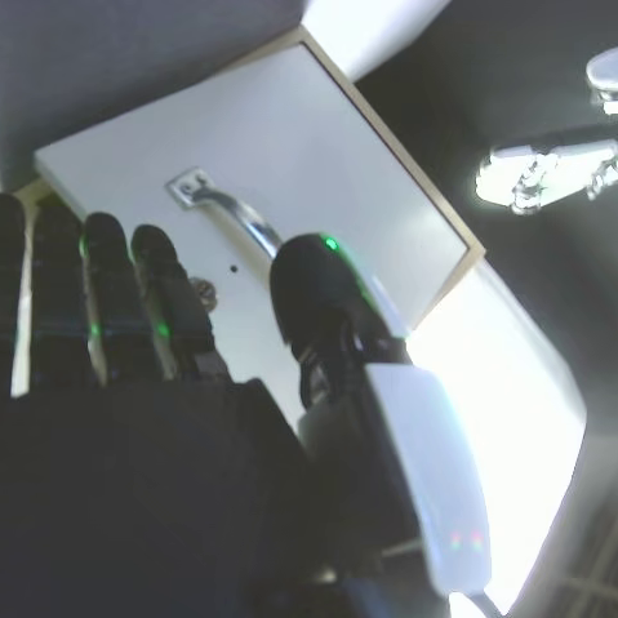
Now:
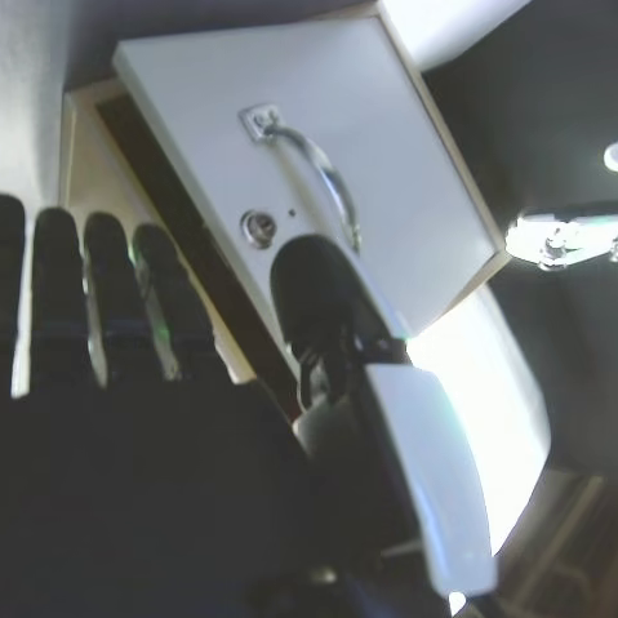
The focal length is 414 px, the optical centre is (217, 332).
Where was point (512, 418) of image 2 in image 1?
[543, 392]
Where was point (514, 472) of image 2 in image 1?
[555, 448]
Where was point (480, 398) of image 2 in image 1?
[504, 377]
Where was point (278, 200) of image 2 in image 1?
[216, 260]
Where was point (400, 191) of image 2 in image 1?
[354, 209]
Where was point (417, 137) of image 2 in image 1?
[364, 150]
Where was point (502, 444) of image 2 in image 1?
[537, 421]
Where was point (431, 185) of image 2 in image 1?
[387, 194]
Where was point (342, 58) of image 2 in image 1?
[270, 94]
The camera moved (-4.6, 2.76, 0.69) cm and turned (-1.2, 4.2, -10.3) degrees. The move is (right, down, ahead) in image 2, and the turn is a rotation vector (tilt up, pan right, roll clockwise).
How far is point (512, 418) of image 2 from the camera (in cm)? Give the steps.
Same point in image 1: (543, 392)
Lens distortion: too large to triangulate
Depth by eye ≈ 72.8 cm
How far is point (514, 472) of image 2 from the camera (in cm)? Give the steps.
Same point in image 1: (555, 448)
Lens distortion: too large to triangulate
Depth by eye ≈ 71.7 cm
